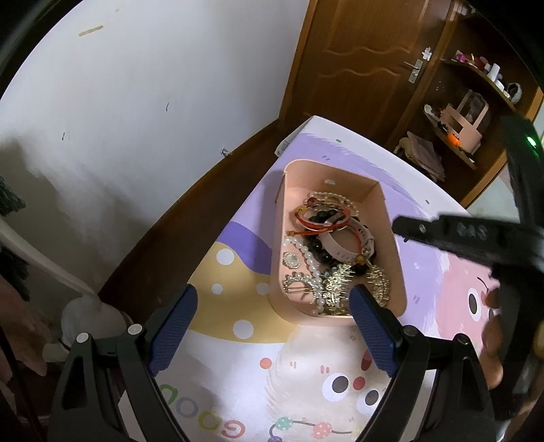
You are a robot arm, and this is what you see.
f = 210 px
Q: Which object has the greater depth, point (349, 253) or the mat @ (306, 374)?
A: Point (349, 253) is deeper.
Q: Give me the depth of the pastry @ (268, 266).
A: No pastry in view, so I can't say.
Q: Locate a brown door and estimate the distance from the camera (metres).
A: (357, 68), 1.000m
